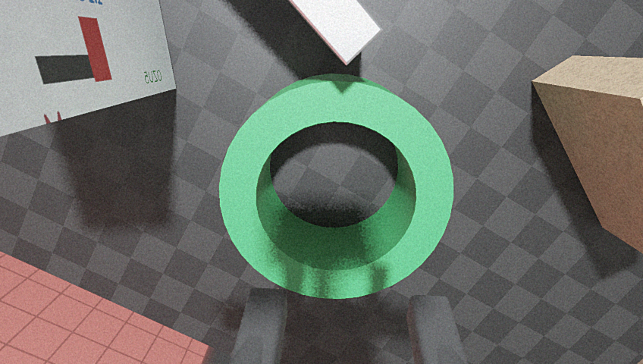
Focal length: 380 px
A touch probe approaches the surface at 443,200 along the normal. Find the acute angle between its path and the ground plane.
Around 90 degrees
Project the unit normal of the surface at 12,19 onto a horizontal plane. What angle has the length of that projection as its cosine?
Around 0 degrees
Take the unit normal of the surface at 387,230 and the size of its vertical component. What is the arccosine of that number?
Around 90 degrees
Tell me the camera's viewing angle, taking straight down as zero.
Around 20 degrees
